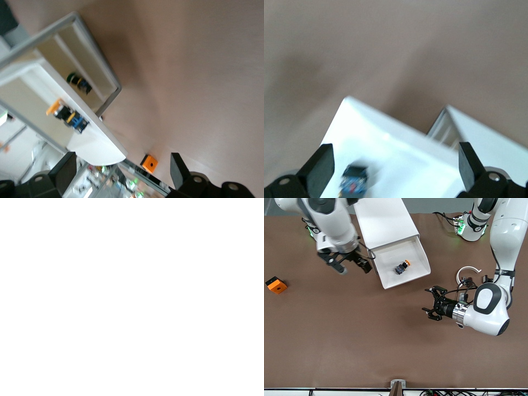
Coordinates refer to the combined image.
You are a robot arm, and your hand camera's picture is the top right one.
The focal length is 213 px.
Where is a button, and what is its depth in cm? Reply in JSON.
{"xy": [354, 180], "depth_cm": 31.8}
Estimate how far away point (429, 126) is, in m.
0.545
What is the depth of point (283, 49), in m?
0.502
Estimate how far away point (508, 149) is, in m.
0.507
